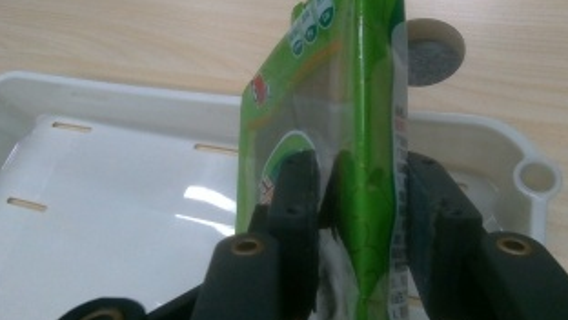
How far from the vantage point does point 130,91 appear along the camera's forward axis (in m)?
0.224

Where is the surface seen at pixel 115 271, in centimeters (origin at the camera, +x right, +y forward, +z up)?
(-8.9, 22.0, -6.0)

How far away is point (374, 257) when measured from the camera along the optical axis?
0.078 metres

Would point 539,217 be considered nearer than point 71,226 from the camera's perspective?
Yes

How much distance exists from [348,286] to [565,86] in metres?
0.181

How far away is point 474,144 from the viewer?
163 millimetres

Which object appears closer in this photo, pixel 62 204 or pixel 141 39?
pixel 62 204

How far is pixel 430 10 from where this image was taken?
0.235 m

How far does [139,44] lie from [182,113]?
110 mm

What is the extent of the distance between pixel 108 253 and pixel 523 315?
0.720 feet

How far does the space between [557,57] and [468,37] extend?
1.87 inches

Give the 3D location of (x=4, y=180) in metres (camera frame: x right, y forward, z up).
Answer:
(-0.181, 0.273, -0.014)

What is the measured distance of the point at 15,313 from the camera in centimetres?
22.7

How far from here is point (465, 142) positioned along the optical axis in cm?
16.5

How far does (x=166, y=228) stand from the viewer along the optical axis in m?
0.222

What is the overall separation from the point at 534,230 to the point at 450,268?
0.084 metres

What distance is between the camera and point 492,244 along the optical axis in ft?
0.219

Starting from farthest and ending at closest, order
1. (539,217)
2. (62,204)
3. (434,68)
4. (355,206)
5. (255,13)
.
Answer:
(255,13) > (62,204) > (434,68) > (539,217) > (355,206)

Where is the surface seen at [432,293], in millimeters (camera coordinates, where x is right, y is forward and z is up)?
(28, 73, -25)

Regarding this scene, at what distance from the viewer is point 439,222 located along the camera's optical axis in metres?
0.070

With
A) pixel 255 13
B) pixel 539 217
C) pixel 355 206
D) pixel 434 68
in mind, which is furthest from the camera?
pixel 255 13

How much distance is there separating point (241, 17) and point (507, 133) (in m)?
0.201
